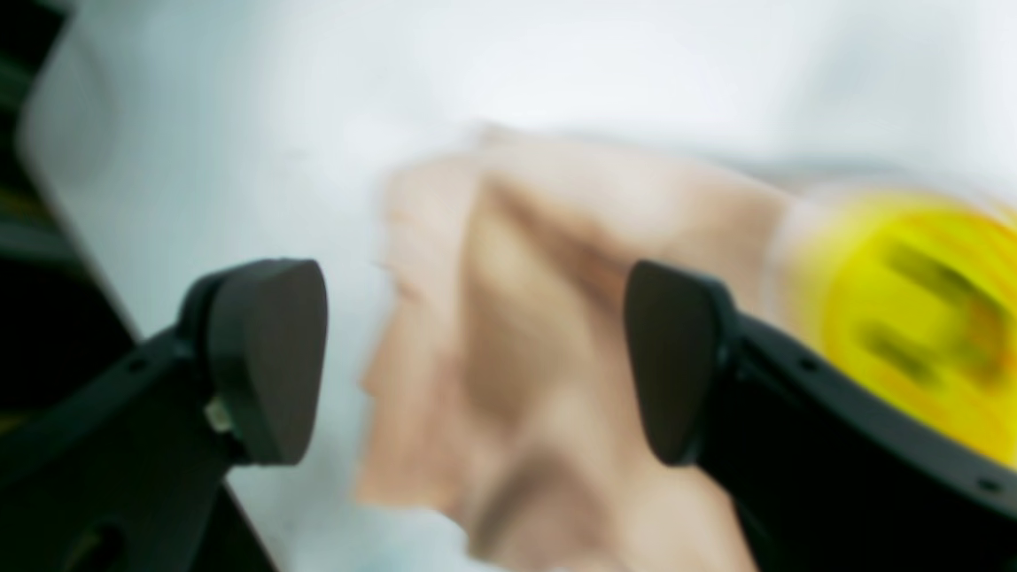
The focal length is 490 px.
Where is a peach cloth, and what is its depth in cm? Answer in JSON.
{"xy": [526, 218], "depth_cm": 24.7}
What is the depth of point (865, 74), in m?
0.193
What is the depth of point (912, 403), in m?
0.172
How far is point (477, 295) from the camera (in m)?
0.252
